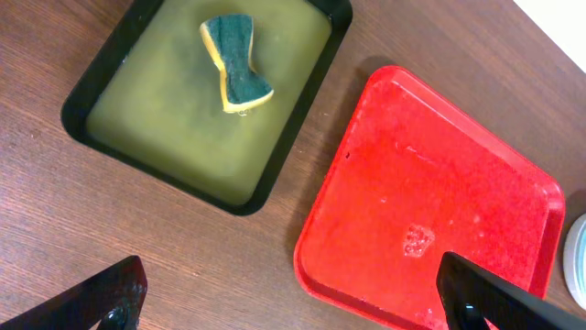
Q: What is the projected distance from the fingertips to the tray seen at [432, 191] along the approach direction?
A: 0.282 m more.
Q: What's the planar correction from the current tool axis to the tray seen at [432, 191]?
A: The gripper should go 0.192 m right and 0.139 m down.
